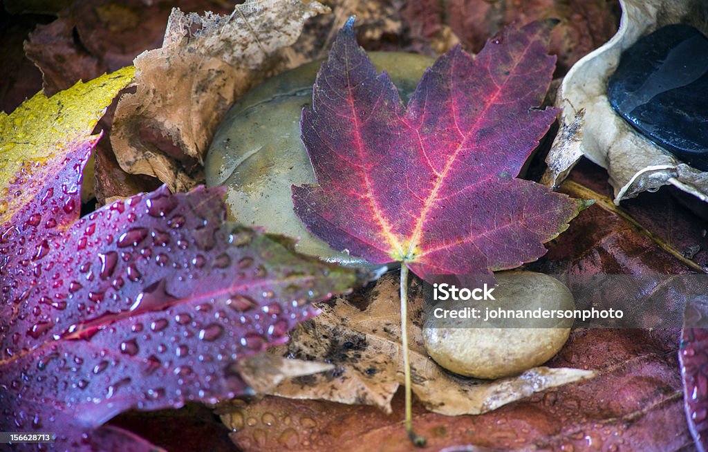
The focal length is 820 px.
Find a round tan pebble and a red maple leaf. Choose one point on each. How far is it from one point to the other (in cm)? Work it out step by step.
Round tan pebble: at (500, 341), depth ≈ 17.9 cm
Red maple leaf: at (434, 162), depth ≈ 18.9 cm
Offset in the image plane ≈ 4.2 cm
Depth offset = 18.9 - 17.9 = 1.0 cm
Distance = √(offset in the image plane² + depth offset²) = √(4.2² + 1.0²) = 4.3 cm
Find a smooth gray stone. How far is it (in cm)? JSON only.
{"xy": [281, 152], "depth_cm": 20.7}
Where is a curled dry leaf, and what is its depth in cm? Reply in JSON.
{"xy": [384, 359], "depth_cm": 18.4}
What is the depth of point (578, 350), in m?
0.188
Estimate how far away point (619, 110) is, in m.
0.206
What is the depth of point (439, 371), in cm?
18.5
